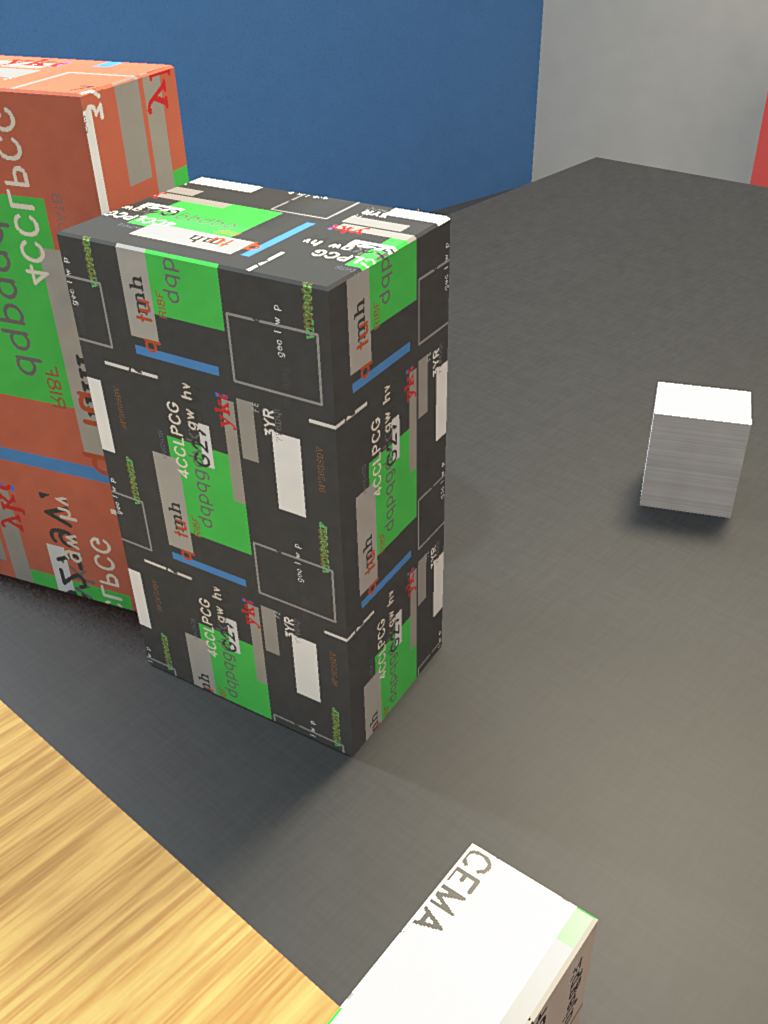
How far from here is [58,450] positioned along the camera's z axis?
362 mm

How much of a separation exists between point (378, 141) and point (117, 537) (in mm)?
3272

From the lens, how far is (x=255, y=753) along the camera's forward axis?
1.094 feet

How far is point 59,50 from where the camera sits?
2.566 meters

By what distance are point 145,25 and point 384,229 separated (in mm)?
2815

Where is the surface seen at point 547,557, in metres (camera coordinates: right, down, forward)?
(0.073, 0.020, 0.424)

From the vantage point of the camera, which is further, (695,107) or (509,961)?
(695,107)

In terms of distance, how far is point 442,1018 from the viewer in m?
0.170

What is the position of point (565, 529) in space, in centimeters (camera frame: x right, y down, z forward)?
(8.4, 0.8, 44.1)

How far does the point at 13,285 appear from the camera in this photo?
1.071ft

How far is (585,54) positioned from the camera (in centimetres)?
352.9

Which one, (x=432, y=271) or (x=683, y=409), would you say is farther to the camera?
(x=683, y=409)

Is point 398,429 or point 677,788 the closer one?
point 398,429

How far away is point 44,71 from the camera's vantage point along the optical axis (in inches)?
12.16

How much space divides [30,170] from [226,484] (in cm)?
11.6

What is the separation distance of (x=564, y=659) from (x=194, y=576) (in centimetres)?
14.6

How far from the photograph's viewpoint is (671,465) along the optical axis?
1.444ft
